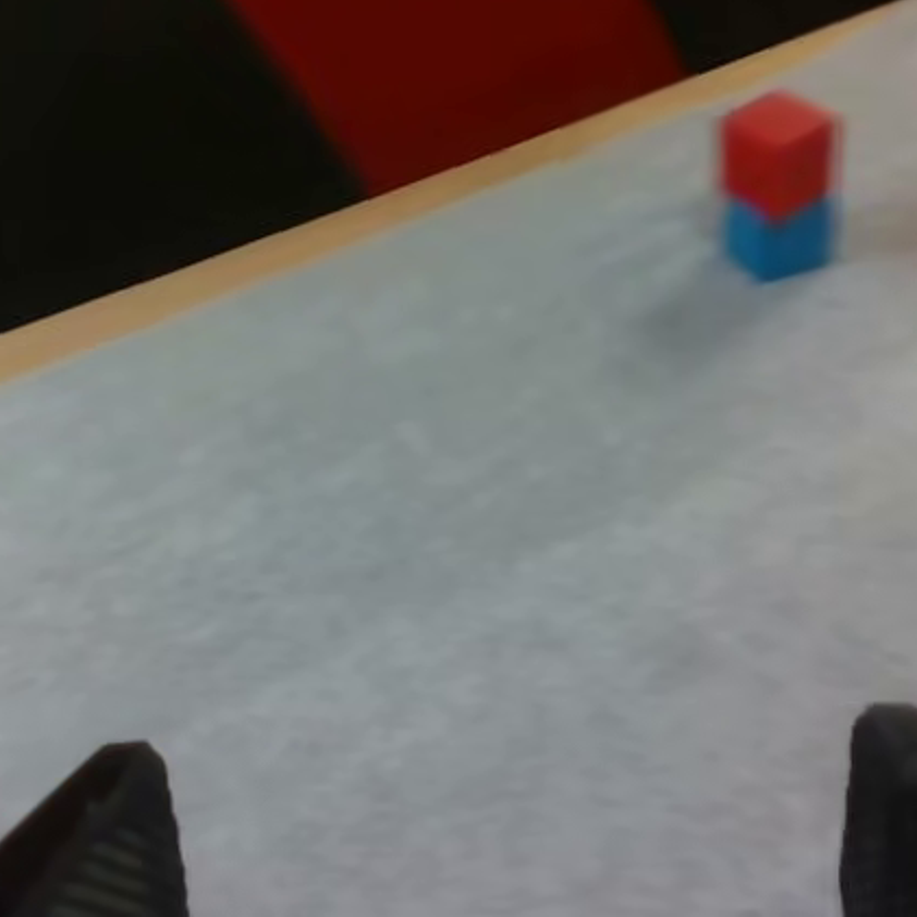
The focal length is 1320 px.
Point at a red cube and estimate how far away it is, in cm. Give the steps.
Position in the image: (776, 138)
Opposite edges: (779, 92), (779, 221)
Size in pixels = 221 − 92 = 129 px
True size ≈ 6.1 cm
Depth = focal length × true size ÷ size in pixels = 1320 × 6.1 ÷ 129 = 62.4 cm
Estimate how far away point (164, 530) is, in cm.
56.0
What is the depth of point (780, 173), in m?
0.604
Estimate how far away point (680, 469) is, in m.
0.556
